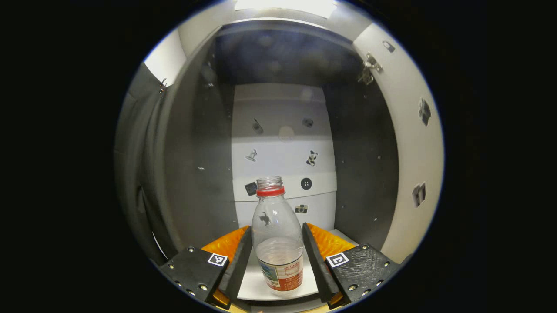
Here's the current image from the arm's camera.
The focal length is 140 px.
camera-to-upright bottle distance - 10.9 cm
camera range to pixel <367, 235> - 22.7 cm
